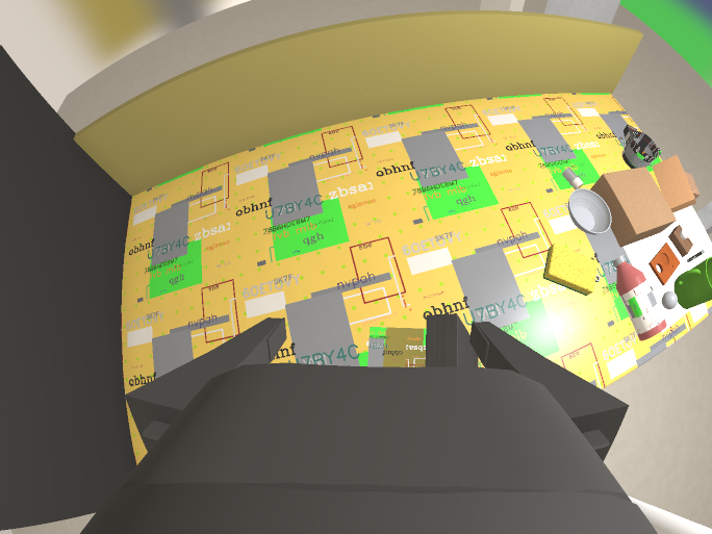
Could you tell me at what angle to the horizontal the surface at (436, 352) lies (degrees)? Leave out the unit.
19
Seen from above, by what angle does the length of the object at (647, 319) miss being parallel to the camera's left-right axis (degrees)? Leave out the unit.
71
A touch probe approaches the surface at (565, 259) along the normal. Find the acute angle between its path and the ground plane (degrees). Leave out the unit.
90
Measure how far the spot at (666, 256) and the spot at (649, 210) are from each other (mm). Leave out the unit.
132
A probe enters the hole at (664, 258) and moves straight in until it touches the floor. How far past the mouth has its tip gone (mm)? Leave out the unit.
4
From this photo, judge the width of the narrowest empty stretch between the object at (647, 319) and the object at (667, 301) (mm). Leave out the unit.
53
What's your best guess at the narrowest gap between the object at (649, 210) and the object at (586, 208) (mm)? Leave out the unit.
11
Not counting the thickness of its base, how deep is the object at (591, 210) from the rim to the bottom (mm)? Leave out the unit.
35
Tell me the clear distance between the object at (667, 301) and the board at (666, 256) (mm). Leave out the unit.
22
